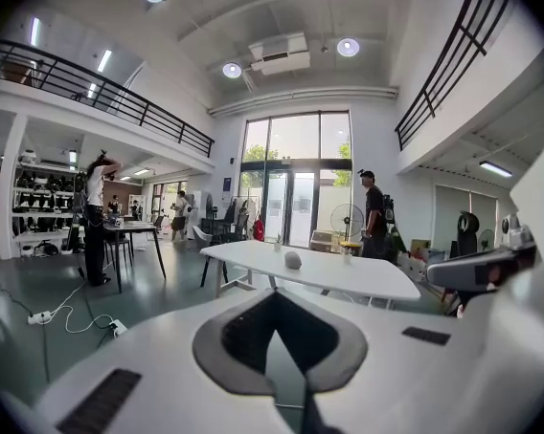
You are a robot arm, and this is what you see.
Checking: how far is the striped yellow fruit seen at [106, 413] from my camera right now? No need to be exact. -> Not in the image
